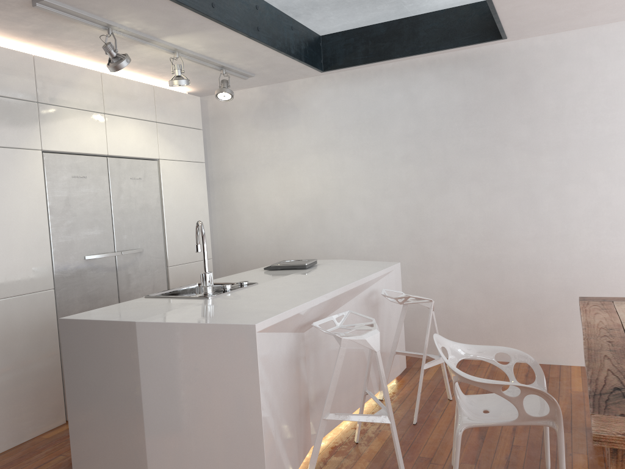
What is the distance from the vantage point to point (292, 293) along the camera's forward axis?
9.53 ft

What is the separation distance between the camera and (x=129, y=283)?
13.8ft

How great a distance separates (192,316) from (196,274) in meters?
2.62

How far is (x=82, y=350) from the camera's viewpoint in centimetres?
244

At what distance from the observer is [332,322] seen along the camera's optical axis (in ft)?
10.3

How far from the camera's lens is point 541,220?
164 inches

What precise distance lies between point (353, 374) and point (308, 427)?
593 millimetres

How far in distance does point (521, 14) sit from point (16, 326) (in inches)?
149

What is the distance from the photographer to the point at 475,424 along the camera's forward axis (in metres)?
2.29

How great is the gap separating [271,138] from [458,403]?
3337 millimetres

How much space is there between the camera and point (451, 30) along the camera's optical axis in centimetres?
420

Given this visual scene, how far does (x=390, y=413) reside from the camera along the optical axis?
2641 mm

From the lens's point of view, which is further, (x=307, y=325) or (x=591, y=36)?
(x=591, y=36)

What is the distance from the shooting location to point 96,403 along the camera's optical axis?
95.6 inches

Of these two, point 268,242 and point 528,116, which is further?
point 268,242

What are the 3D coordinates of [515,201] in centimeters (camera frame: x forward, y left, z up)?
(423, -158, 25)

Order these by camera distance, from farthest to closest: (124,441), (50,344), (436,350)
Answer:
(436,350), (50,344), (124,441)

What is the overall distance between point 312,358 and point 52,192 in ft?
6.87

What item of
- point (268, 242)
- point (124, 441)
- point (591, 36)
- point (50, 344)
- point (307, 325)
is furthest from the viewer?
point (268, 242)

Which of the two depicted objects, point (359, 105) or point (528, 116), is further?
point (359, 105)

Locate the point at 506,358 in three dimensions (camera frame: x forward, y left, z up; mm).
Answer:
(4337, -1558, -995)

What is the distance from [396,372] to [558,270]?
1471mm

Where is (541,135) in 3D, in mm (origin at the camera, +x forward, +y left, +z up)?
(4109, -1735, 748)
